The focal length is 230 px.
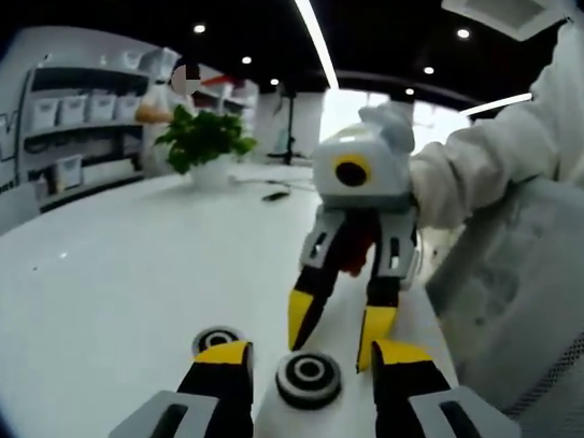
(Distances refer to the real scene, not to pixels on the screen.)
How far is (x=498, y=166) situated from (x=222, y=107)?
12.168 ft

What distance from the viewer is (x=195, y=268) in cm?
27.4

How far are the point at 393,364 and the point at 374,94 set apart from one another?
545.6 cm

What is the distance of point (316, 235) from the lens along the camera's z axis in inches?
7.73

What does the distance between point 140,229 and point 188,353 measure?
340 millimetres

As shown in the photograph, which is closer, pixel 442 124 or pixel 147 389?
pixel 147 389

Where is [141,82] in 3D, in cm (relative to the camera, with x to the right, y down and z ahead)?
(-166.3, -151.8, 176.3)

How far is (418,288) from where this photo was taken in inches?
9.77

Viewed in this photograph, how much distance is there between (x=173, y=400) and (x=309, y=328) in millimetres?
128

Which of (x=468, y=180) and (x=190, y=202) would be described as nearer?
(x=468, y=180)

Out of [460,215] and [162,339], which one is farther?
[460,215]

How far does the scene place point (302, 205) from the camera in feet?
2.03

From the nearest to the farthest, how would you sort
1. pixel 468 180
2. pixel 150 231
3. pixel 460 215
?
pixel 468 180
pixel 460 215
pixel 150 231

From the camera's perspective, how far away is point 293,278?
26.9cm

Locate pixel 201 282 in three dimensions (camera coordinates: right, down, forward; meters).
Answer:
(-0.107, 0.072, 0.247)

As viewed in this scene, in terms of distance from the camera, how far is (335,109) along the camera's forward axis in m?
4.67

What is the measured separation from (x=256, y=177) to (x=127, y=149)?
212.4 centimetres

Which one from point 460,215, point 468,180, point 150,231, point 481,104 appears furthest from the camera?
point 481,104

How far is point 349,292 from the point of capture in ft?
0.80

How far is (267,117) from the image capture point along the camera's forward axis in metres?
4.62

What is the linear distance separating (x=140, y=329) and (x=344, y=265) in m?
0.20

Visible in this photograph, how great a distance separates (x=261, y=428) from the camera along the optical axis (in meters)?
0.09

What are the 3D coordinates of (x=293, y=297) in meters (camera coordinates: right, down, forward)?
(0.000, 0.061, 0.170)
